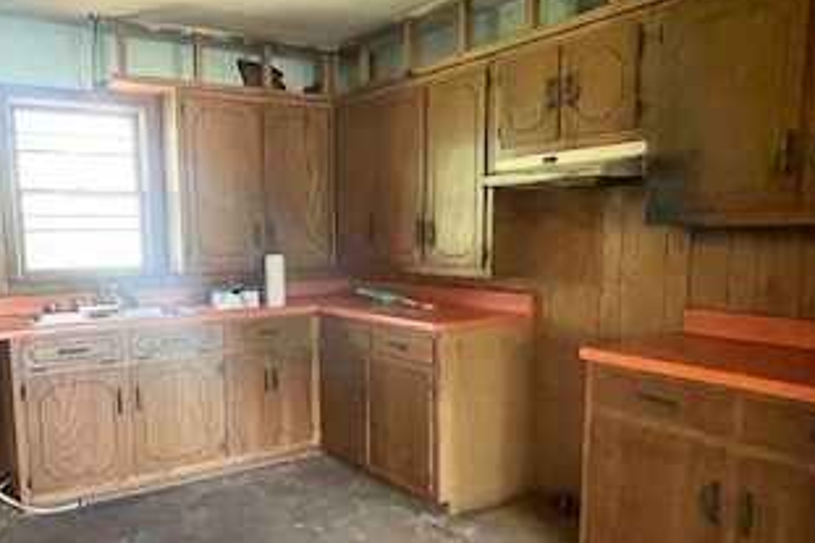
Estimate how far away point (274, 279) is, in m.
4.055
